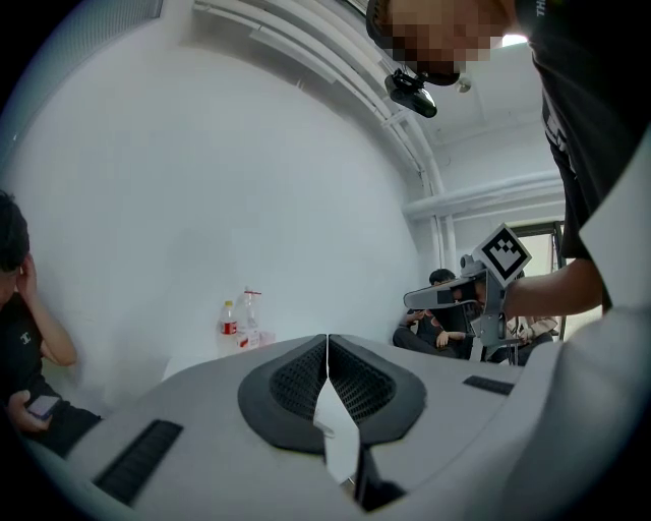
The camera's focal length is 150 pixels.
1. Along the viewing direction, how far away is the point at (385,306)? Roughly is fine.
Approx. 138 cm.
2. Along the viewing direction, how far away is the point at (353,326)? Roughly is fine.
Approx. 106 cm.
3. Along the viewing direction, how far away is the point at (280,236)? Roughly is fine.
Approx. 74 cm.
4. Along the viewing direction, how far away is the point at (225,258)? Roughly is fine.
Approx. 57 cm.
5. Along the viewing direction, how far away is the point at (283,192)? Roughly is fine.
Approx. 77 cm.
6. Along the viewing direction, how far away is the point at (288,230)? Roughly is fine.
Approx. 78 cm.
